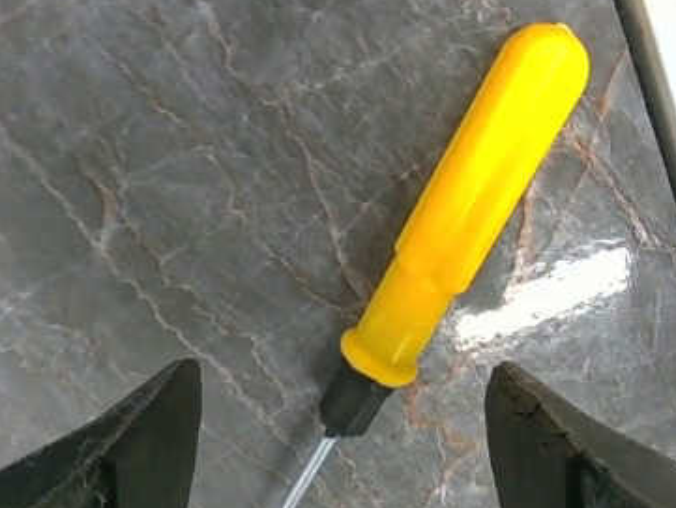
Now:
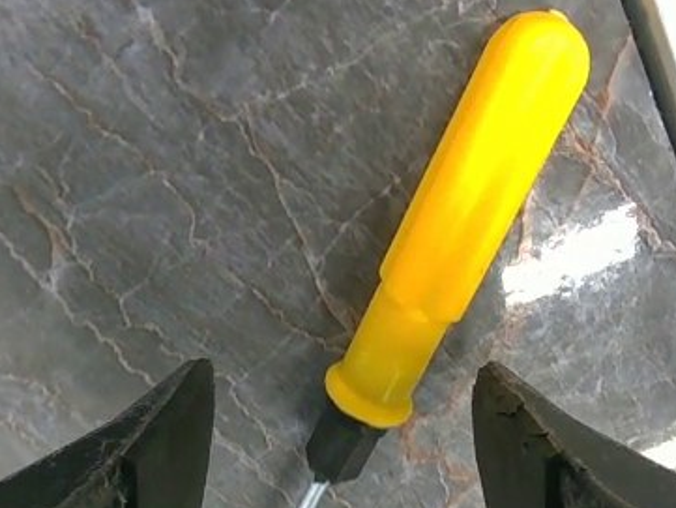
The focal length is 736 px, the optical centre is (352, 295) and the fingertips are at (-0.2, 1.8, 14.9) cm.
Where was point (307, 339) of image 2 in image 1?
[325, 306]
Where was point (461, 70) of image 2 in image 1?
[477, 72]
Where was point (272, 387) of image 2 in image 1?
[291, 349]
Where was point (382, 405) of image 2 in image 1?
[391, 366]
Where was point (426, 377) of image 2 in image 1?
[430, 346]
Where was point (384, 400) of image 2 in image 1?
[393, 361]
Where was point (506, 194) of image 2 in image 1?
[510, 183]
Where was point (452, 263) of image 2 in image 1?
[460, 241]
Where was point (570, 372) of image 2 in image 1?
[560, 350]
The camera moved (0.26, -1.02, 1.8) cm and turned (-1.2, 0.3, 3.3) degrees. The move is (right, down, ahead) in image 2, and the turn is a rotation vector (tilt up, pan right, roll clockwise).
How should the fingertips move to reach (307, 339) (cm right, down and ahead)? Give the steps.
Match in image 1: (325, 306)
Lens distortion: small
Corrected for the turn = (325, 306) rotated by (1.2, -0.3, -3.3) degrees = (321, 292)
Disparity in y = 292 - 339 = -47 px
Pixels from centre = 292 - 295 = -3 px
Depth = (focal length × move down - pixels from centre × move ahead) / disparity = (736 × (-1.02) - (-3) × 1.8) / (-47) = (-750.72 - (-5.4)) / (-47) = -745.32 / (-47) = 15.9 cm
Right of the camera = (x - centre x) × depth / focal length = (307 - 352) × 15.9 / 736 = -1.0 cm
Down from the camera = (y - centre y) × depth / focal length = (339 - 295) × 15.9 / 736 = 1.0 cm
Offset = (right, down, depth) - fingertips = (-1.0, 1.0, 15.9) - (-0.2, 1.8, 14.9) = (-0.8, -0.8, 1.0) cm
Is that point where the fingertips would close? maybe
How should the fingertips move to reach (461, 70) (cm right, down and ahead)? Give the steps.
Match in image 1: (477, 72)
Lens distortion: small
Corrected for the turn = (477, 72) rotated by (1.2, -0.3, -3.3) degrees = (460, 48)
Disparity in y = 48 - 70 = -22 px
Pixels from centre = 48 - 295 = -247 px
Depth = (focal length × move down - pixels from centre × move ahead) / disparity = (736 × (-1.02) - (-247) × 1.8) / (-22) = (-750.72 - (-444.6)) / (-22) = -306.12 / (-22) = 13.9 cm
Right of the camera = (x - centre x) × depth / focal length = (461 - 352) × 13.9 / 736 = 2.1 cm
Down from the camera = (y - centre y) × depth / focal length = (70 - 295) × 13.9 / 736 = -4.2 cm
Offset = (right, down, depth) - fingertips = (2.1, -4.2, 13.9) - (-0.2, 1.8, 14.9) = (2.3, -6.0, -1.0) cm
Is that point where the fingertips would close? no
